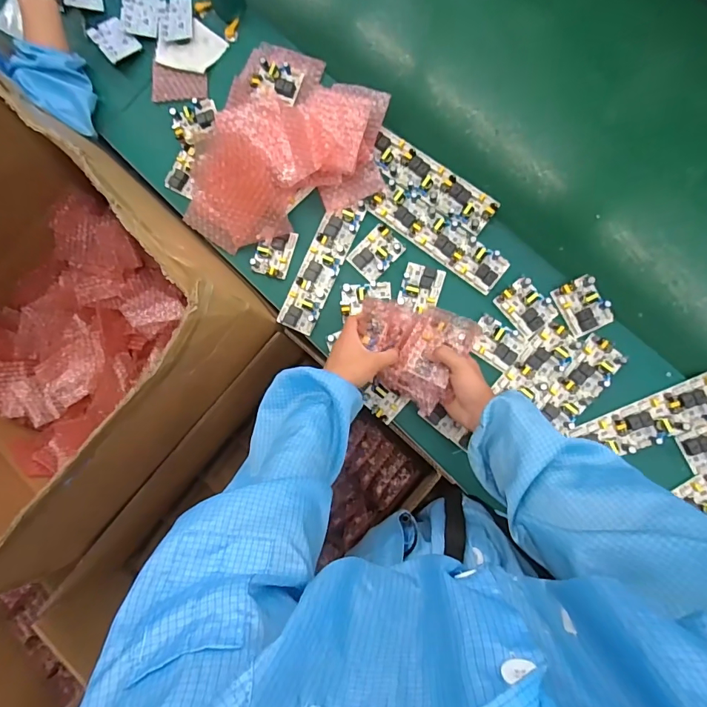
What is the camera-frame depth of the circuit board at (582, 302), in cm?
65.8
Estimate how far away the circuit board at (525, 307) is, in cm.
67.2
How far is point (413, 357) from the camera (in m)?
0.576
